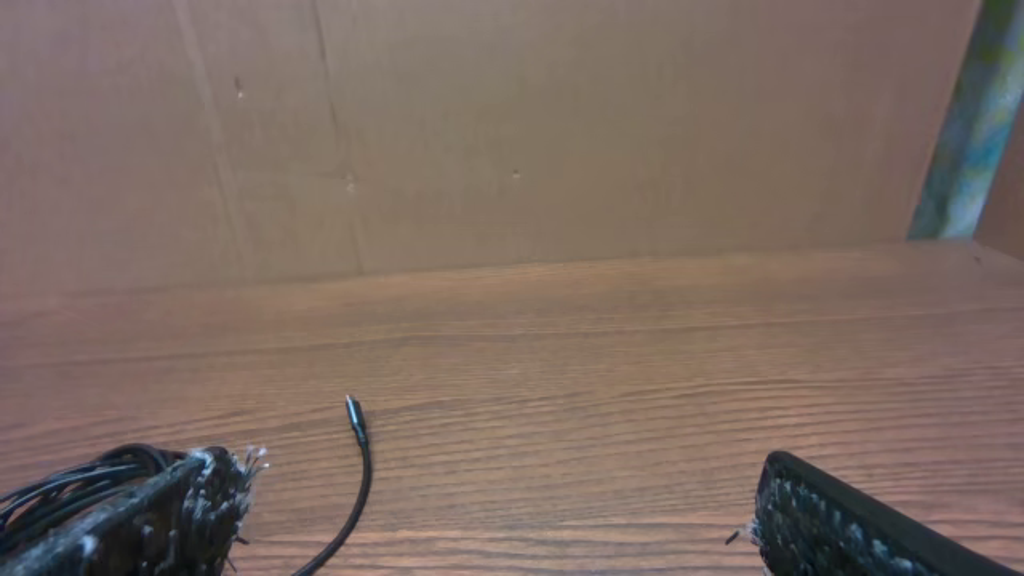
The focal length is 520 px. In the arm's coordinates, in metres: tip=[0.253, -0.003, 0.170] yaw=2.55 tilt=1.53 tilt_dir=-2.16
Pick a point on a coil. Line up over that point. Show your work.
Coil: at (72, 482)
Spot straight below the gripper: below the picture
Offset right in the picture ≈ -0.291 m
Offset up in the picture ≈ 0.167 m
Picture right, in the arm's axes = (cos(yaw), sin(yaw)) = (cos(2.55), sin(2.55)) = (-0.830, 0.558)
Picture up, in the arm's axes = (-sin(yaw), cos(yaw)) = (-0.558, -0.830)
Move = offset right × picture right + offset up × picture up = -0.291 × (-0.830, 0.558) + 0.167 × (-0.558, -0.830) = (0.148, -0.301) m
New position = tip + move = (0.253, -0.003) + (0.148, -0.301) = (0.401, -0.304) m
Length of the move = √(0.148² + (-0.301)²) = 0.335 m
Already lined up (within 0.02 m)? 0.335 ≥ 0.02, so no
